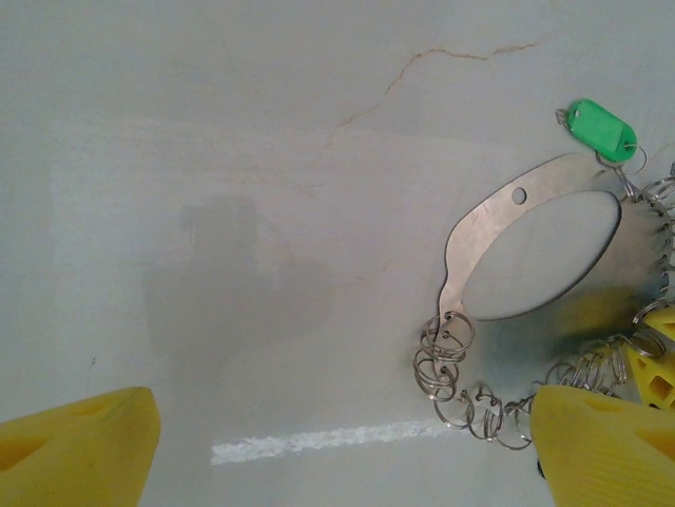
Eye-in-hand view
Question: The spot at [486, 387] further away than the spot at [349, 145]? Yes or no?
Answer: Yes

Question: The spot at [523, 171] further away than the spot at [129, 71]? Yes or no?
Answer: Yes

Question: What's the camera's distance to the spot at [514, 208]? Measure in mm.
Answer: 221 millimeters

Question: how far away is the spot at [559, 29] from the camera in this shot
Measure in mm.
Answer: 221 millimeters

Question: how far away is the spot at [526, 81] from the camera in this shot
Measure in mm.
Answer: 218 millimeters

Question: Estimate how far the spot at [486, 387] lies from the spot at [349, 145] in the physical scene. Measure in mm.
Answer: 147 millimeters

